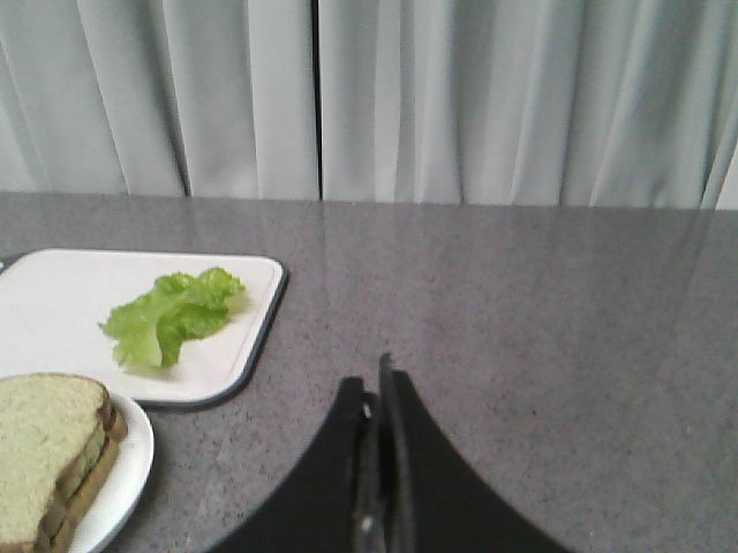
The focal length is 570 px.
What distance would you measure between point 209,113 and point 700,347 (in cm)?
63.3

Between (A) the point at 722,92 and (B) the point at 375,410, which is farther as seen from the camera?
(A) the point at 722,92

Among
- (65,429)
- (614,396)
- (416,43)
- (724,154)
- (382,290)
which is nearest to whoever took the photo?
(65,429)

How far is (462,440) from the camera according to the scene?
16.89 inches

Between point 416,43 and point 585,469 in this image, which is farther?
point 416,43

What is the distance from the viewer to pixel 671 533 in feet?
1.190

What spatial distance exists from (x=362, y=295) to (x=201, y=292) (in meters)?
0.165

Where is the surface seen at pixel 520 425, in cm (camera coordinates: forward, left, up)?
(44.3, -12.1, -12.6)

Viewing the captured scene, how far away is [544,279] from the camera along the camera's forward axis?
0.631 meters

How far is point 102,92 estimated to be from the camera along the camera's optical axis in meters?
0.746

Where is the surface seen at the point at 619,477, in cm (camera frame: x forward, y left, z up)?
(40.1, -17.8, -15.0)

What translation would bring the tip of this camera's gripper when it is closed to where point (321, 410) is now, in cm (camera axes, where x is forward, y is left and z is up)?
(33.9, 3.8, -8.6)

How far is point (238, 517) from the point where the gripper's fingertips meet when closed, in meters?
0.301

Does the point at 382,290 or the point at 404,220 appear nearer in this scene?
the point at 382,290

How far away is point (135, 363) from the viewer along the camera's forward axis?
47.3cm

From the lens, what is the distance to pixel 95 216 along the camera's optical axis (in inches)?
30.28

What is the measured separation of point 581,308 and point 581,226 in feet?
0.655

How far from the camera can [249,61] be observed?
0.735 metres

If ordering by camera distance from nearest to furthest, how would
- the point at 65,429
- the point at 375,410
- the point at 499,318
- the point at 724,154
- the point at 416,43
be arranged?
the point at 375,410, the point at 65,429, the point at 499,318, the point at 416,43, the point at 724,154

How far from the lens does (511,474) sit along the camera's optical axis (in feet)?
1.322

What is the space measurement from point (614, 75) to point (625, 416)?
44.6 cm

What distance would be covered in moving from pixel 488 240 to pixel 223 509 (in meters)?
0.461

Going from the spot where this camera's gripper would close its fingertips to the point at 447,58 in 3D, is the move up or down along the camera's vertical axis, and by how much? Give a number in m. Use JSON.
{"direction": "up", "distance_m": 0.278}

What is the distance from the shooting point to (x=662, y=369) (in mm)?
501

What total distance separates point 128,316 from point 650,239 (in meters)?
0.614

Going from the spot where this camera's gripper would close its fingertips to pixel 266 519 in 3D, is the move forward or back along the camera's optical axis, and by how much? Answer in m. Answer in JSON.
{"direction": "back", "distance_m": 0.048}

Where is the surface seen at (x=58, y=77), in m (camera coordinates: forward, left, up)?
(0.743, 0.398, 0.241)
